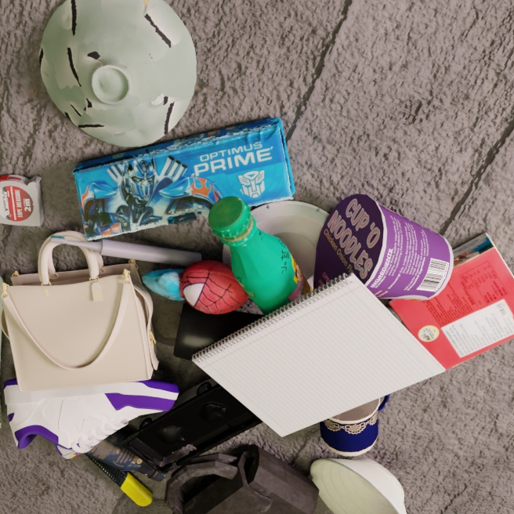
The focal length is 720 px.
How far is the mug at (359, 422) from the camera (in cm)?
101.0
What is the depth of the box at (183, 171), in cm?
81.1
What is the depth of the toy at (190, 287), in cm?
88.0
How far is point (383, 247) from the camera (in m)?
0.782
